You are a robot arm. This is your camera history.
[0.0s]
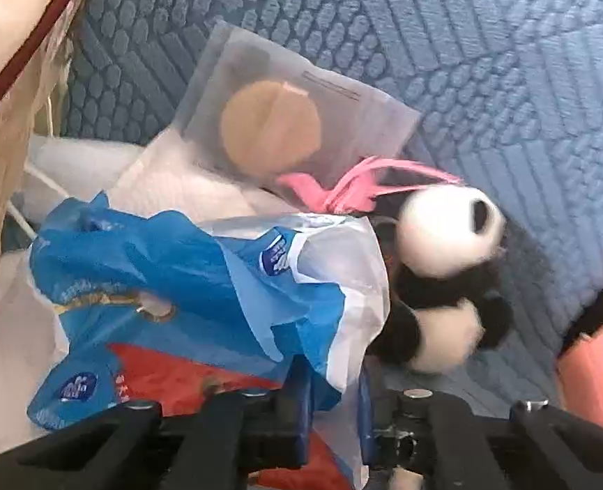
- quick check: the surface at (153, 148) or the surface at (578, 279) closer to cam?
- The surface at (153, 148).
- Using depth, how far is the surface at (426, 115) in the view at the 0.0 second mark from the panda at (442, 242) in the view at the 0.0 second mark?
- 6.6 cm.
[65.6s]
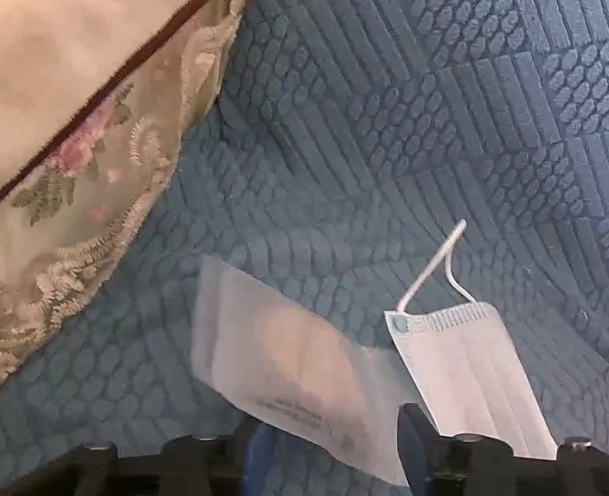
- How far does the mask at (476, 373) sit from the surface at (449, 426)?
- 3.7 cm.
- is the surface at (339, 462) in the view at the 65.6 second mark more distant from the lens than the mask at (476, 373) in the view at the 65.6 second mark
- Nope.
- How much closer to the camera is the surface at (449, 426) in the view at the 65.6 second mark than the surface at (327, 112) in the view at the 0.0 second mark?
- 4.0 cm.
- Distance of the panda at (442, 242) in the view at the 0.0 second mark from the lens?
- 25.9 cm.
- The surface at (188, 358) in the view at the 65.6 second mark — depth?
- 20.7 cm.
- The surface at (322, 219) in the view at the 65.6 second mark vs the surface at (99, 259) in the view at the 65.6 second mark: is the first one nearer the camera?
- Nope.
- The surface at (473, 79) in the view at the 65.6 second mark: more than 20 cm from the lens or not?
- Yep.
